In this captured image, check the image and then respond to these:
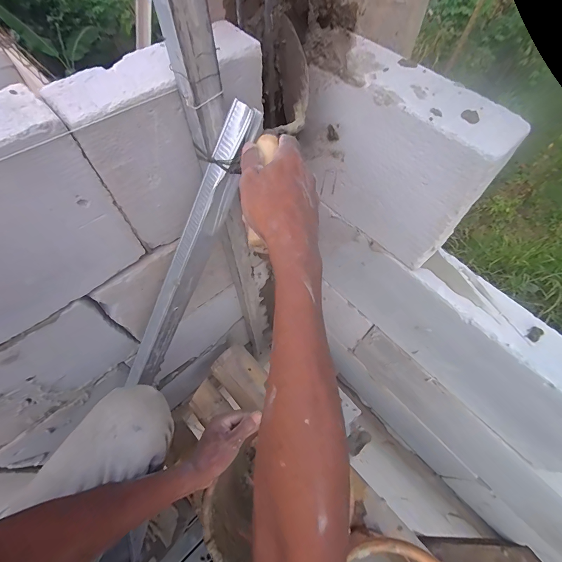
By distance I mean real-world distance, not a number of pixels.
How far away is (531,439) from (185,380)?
28.12 inches

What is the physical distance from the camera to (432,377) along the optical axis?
1.889 ft

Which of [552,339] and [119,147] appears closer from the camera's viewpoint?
[119,147]

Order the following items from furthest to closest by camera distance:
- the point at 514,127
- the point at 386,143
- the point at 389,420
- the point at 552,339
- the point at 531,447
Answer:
the point at 389,420 > the point at 531,447 > the point at 552,339 > the point at 386,143 > the point at 514,127

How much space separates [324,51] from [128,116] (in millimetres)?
220

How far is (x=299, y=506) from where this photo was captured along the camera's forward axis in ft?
0.628

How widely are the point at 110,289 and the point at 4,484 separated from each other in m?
0.425

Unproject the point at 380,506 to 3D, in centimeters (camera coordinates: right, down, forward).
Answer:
(20.3, 46.0, 63.0)

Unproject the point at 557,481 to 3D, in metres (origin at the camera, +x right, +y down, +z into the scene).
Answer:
(0.459, 0.333, 0.512)

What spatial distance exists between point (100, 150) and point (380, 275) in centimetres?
41.6

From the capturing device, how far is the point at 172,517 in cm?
64.0

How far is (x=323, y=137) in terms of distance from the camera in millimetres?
411

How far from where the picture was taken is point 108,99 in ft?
0.926

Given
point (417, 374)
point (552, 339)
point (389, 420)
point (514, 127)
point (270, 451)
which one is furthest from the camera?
point (389, 420)

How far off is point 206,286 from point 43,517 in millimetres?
376

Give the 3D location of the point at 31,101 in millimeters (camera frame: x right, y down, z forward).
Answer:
(-212, -153, 262)

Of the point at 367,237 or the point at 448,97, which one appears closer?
the point at 448,97

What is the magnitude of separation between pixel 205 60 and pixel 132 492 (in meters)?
0.488

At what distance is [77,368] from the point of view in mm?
483

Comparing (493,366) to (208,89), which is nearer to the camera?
(208,89)

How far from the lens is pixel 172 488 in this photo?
16.48 inches

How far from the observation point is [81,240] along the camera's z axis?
13.35 inches

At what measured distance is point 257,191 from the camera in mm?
263
